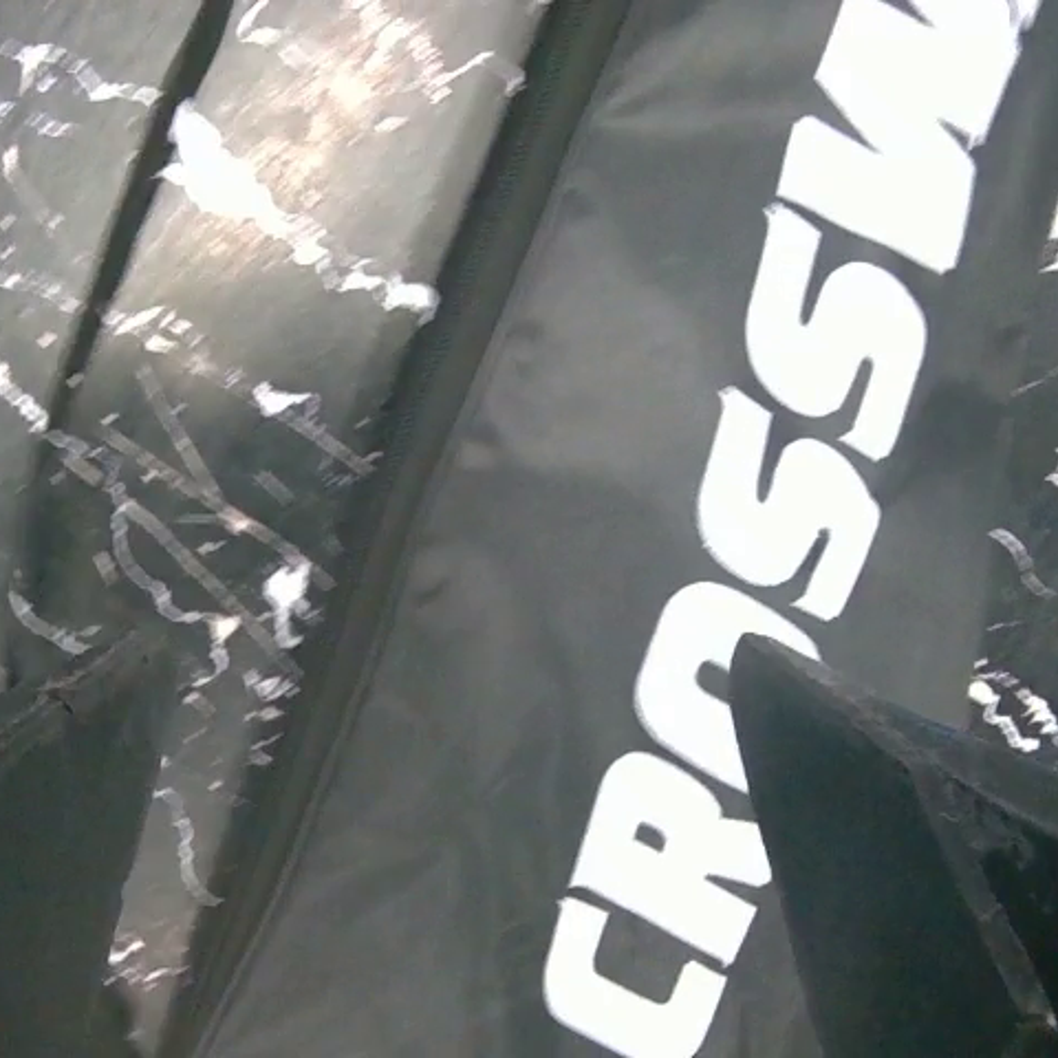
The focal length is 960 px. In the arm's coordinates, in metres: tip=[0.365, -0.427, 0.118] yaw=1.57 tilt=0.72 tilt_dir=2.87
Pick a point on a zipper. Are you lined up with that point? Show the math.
Zipper: pixel (516, 159)
Where the gripper would land if lowered vertically: (370, 538)
Gap right in the picture ~ 0.035 m
Gap up in the picture ~ 0.091 m
Picture right, in the arm's axes = (cos(yaw), sin(yaw)) = (cos(1.57), sin(1.57)) = (0.001, 1.000)
Picture up, in the arm's axes = (-sin(yaw), cos(yaw)) = (-1.000, 0.001)
Move = gap right * picture right + gap up * picture up = 0.035 * (0.001, 1.000) + 0.091 * (-1.000, 0.001) = (-0.091, 0.035) m
Target = tip + move = (0.365, -0.427) + (-0.091, 0.035) = (0.274, -0.392) m
Distance to move = sqrt((-0.091)**2 + 0.035**2) = 0.097 m
Lined up (within 0.02 m)? 0.097 >= 0.02, so no
